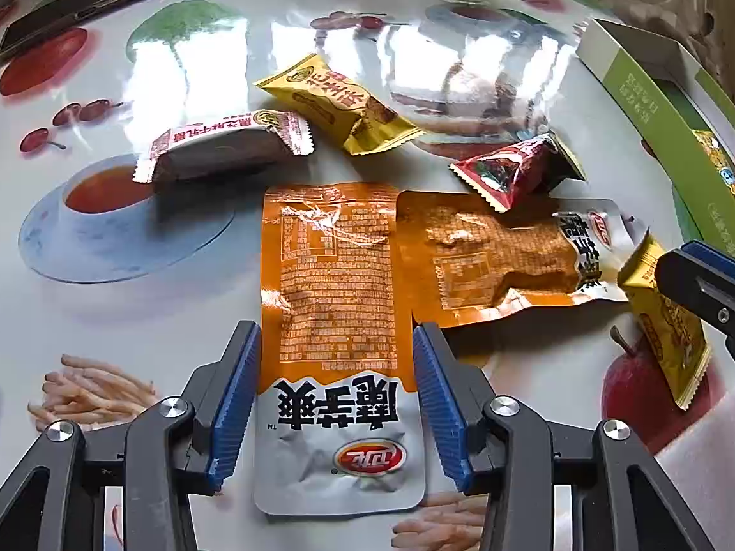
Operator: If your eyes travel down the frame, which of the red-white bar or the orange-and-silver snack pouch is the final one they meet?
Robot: the orange-and-silver snack pouch
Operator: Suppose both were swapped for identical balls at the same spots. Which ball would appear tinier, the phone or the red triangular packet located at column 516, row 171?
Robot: the phone
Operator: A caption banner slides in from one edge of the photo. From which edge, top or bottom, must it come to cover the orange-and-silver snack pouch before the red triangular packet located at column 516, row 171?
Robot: bottom
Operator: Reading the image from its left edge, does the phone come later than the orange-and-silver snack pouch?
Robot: no
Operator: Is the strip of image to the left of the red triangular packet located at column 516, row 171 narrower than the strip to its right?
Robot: no
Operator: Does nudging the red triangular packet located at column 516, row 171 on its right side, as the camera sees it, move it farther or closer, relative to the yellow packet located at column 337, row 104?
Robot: closer
